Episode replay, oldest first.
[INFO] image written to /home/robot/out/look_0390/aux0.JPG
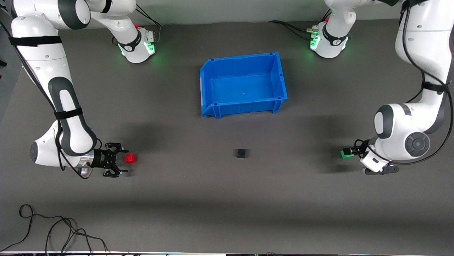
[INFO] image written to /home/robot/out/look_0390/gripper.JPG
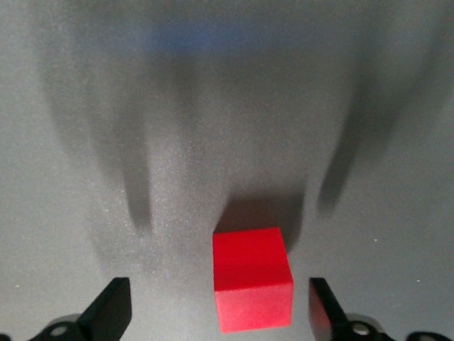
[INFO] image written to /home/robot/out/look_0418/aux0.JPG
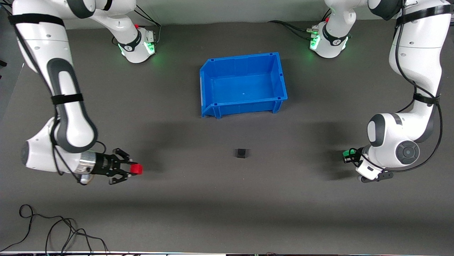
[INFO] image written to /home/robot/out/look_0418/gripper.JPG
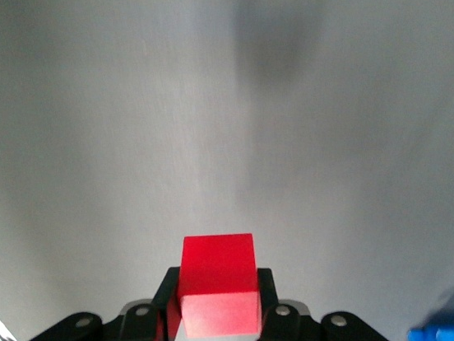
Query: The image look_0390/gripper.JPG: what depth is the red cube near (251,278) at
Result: ~5.3 in
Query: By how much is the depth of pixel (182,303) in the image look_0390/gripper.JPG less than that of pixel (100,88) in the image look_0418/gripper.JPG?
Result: 1.5 in
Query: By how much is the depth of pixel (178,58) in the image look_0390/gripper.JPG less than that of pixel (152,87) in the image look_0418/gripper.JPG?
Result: 4.6 in
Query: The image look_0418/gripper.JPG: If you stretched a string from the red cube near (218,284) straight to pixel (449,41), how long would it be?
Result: ~8.4 in
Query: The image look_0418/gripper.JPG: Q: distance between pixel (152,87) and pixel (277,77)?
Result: ~3.5 in
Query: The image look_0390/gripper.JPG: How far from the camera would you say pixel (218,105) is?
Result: ~4.9 in
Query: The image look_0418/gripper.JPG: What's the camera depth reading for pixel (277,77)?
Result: ~8.7 in
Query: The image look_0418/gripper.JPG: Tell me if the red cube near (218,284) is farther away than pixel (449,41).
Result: nope
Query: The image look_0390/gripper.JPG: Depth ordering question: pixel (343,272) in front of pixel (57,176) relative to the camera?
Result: nope
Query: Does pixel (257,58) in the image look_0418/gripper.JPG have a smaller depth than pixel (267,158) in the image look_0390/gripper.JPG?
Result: nope
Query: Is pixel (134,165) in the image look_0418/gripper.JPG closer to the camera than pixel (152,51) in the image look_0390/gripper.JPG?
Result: nope
